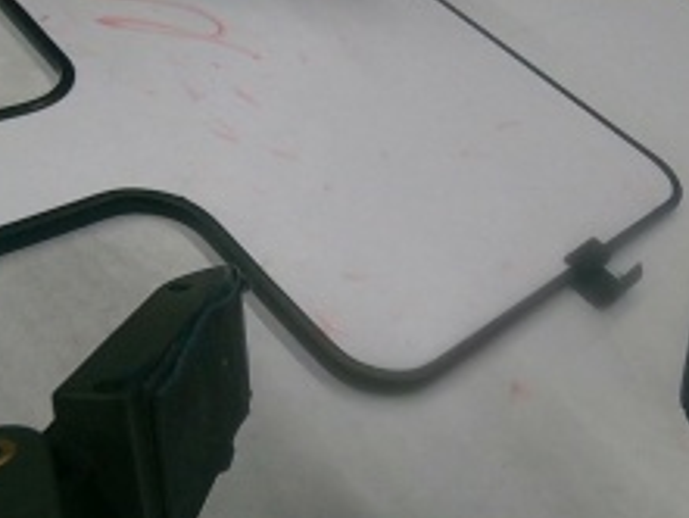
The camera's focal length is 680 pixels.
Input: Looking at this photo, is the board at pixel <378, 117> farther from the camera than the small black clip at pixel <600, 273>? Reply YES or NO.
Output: YES
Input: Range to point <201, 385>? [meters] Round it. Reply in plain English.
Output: The range from the camera to point <201, 385> is 0.08 m.
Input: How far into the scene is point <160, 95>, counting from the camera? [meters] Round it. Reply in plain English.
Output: Point <160, 95> is at a depth of 0.20 m.
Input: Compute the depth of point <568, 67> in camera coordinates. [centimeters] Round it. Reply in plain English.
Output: The depth of point <568, 67> is 28 cm.
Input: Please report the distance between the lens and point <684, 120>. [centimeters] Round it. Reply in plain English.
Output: In camera coordinates, point <684, 120> has a depth of 28 cm.
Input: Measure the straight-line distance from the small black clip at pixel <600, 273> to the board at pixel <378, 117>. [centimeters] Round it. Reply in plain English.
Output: Straight-line distance, the small black clip at pixel <600, 273> to the board at pixel <378, 117>: 8 cm.
